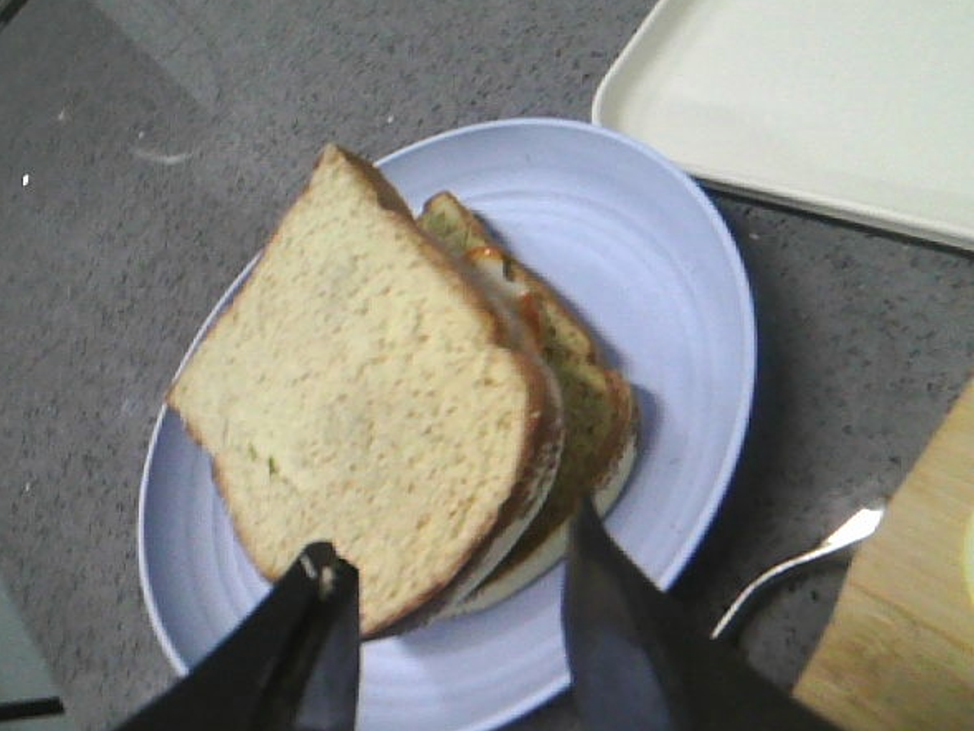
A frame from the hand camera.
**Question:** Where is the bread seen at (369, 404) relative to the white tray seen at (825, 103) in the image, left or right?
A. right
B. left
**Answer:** B

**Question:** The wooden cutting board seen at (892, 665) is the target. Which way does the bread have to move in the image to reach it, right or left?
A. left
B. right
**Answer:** B

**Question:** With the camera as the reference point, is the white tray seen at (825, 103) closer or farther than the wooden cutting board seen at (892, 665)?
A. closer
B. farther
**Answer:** B

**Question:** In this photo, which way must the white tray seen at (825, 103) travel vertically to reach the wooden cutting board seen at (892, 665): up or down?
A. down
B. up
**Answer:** A

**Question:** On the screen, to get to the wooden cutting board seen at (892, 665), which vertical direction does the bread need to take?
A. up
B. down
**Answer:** B

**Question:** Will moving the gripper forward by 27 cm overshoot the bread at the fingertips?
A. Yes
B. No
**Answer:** A

